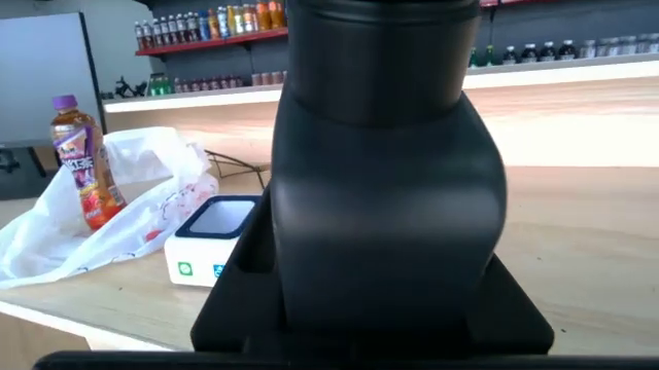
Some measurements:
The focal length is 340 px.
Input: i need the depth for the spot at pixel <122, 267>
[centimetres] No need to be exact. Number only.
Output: 46
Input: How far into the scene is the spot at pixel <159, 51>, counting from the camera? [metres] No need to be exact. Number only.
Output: 2.29
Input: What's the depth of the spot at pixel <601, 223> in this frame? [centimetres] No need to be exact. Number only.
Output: 42
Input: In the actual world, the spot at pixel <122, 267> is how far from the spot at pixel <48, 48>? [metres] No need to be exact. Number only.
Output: 0.62
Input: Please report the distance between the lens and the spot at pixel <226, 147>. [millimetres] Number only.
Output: 852
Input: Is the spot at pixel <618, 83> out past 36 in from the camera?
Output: No.
